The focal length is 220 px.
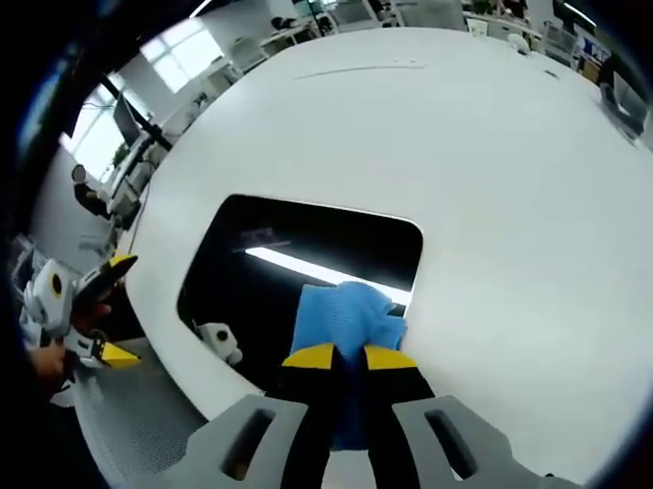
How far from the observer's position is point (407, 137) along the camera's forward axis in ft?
0.66

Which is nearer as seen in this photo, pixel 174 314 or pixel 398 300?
pixel 398 300

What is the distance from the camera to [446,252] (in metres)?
0.14

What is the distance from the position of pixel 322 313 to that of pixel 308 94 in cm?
37.6

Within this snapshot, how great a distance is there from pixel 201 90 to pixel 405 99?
5.20 meters

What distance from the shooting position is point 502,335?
10.7cm

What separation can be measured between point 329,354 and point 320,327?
22 millimetres

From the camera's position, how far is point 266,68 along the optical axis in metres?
0.57

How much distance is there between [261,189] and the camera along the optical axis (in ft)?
0.76

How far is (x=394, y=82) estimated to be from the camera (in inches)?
10.36

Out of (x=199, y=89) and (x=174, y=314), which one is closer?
(x=174, y=314)

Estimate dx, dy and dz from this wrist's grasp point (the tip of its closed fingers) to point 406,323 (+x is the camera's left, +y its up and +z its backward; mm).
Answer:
(-34, 4, -5)

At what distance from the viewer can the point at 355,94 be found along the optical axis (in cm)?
27.0

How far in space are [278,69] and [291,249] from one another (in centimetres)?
67.7

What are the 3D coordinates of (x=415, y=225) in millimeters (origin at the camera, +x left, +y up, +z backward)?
(-56, 16, -150)

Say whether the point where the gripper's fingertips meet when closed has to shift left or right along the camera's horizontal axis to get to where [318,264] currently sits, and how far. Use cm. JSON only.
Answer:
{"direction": "left", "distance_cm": 2.7}

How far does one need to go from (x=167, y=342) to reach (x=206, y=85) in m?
5.14

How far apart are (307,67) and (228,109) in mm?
244

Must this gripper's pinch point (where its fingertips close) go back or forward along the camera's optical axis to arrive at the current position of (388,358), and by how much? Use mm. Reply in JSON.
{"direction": "back", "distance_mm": 36}

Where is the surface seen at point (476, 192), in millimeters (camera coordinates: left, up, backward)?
(-119, 47, -154)

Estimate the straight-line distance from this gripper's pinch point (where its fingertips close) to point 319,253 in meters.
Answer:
0.07

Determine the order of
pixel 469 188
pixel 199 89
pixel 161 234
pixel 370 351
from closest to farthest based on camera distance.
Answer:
pixel 370 351, pixel 469 188, pixel 161 234, pixel 199 89

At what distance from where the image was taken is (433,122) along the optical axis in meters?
0.20

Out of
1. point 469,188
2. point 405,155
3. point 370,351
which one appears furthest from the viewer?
point 405,155

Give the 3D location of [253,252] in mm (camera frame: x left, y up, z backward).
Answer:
(79, -5, -187)

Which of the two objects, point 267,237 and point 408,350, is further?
point 267,237

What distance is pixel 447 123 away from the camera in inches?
7.69
